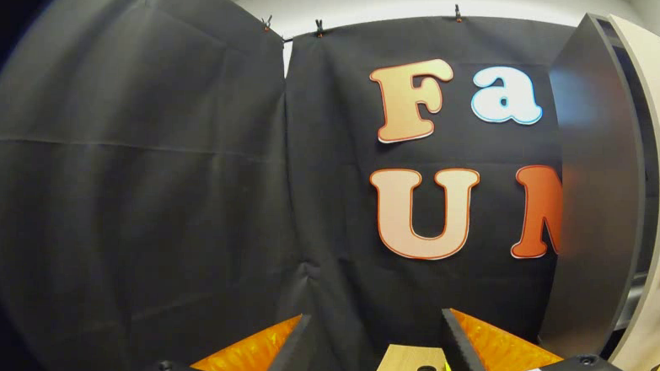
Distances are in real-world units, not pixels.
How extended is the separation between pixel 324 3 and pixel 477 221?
1.365 metres

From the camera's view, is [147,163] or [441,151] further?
[441,151]

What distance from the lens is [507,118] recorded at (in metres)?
0.672

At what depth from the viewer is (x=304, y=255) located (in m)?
0.909

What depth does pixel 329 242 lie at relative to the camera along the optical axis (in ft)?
3.008

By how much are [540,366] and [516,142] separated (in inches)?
31.42

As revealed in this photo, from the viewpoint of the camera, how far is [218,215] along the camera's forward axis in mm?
653

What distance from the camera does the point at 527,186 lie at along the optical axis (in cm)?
62.8

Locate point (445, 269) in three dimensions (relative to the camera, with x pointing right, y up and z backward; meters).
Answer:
(0.359, -0.303, -0.757)

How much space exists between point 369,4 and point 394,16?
0.613ft

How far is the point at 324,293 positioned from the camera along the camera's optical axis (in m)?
0.899

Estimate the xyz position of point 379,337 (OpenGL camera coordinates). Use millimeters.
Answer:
(171, -677, -887)

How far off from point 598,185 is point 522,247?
393 mm

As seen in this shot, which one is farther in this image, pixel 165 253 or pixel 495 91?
pixel 495 91

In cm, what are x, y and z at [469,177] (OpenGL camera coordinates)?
(40.9, 3.0, -71.6)

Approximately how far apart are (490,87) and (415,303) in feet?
2.850

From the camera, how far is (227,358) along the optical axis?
0.294ft

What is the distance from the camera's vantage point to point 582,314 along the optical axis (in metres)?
0.288

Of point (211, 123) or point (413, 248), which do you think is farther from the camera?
point (413, 248)

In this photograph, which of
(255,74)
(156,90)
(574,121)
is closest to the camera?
(574,121)

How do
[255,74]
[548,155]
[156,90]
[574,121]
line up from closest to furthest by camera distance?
[574,121] < [156,90] < [548,155] < [255,74]

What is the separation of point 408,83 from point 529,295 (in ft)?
2.954

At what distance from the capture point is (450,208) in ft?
2.441
